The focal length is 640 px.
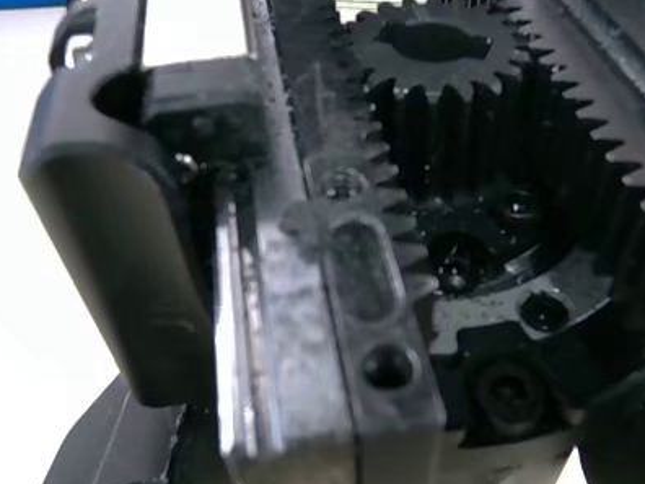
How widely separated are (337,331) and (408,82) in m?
0.03

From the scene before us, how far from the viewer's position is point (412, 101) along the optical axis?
6.8 centimetres

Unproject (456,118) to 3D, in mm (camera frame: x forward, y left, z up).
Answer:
(68, -14, 13)

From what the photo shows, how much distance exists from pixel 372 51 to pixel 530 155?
0.068 ft

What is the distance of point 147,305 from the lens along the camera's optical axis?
61 millimetres

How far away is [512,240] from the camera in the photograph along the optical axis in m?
0.07

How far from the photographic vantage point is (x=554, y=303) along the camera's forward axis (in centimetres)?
6.3

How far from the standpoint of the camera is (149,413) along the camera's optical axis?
6.9 centimetres

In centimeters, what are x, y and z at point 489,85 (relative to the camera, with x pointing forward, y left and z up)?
(6.5, -1.7, 1.6)

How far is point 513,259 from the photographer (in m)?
0.07

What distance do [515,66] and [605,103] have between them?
0.01m

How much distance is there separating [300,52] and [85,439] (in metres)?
0.04

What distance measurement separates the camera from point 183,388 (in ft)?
0.21

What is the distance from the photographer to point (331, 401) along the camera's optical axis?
0.05 meters

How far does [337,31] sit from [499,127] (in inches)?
0.77

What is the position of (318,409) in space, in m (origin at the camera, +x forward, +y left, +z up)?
(0.048, 0.000, -0.012)

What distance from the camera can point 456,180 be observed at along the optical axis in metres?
0.07
